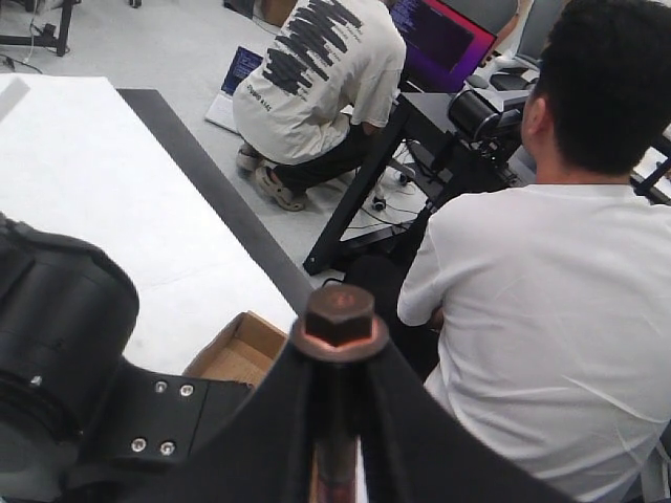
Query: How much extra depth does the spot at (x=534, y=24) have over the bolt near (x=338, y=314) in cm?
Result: 276.0 centimetres
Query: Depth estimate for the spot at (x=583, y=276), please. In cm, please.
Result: 64.2 centimetres
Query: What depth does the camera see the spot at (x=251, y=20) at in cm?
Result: 326.0 centimetres
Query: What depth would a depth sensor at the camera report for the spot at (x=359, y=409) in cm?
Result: 10.3 centimetres
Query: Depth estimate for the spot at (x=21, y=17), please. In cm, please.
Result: 214.1 centimetres
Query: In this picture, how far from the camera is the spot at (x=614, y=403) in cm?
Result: 66.5 centimetres
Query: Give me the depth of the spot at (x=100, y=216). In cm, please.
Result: 62.7 centimetres
